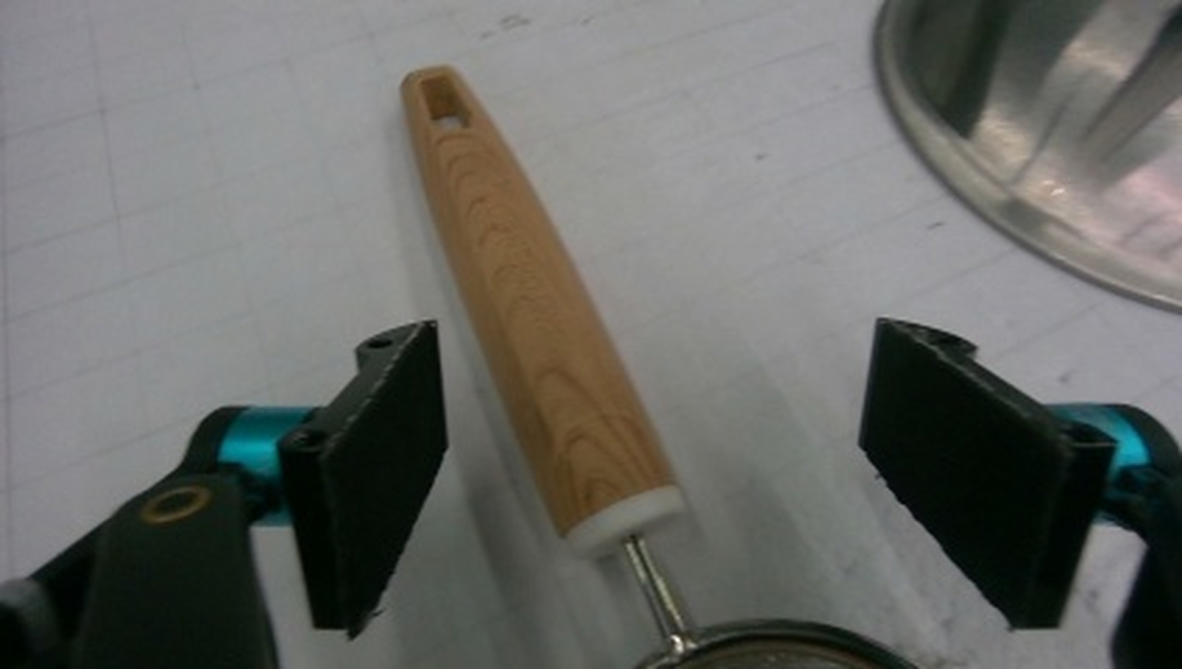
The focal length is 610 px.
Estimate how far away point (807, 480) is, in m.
0.113
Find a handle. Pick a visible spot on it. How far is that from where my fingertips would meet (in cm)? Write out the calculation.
Where the fingertips would meet: at (637, 380), depth ≈ 11.2 cm
Handle: at (567, 394), depth ≈ 9.7 cm
Forward = object depth - fingertip depth = 9.7 - 11.2 = -1.5 cm
Right of the fingertips ≈ -1.3 cm
Down from the fingertips ≈ 0.1 cm
Distance = sqrt(forward^2 + right^2 + down^2) = sqrt((-1.5)^2 + (-1.3)^2 + 0.1^2) = 2.0 cm
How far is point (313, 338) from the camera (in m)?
0.126
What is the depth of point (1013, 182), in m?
0.144
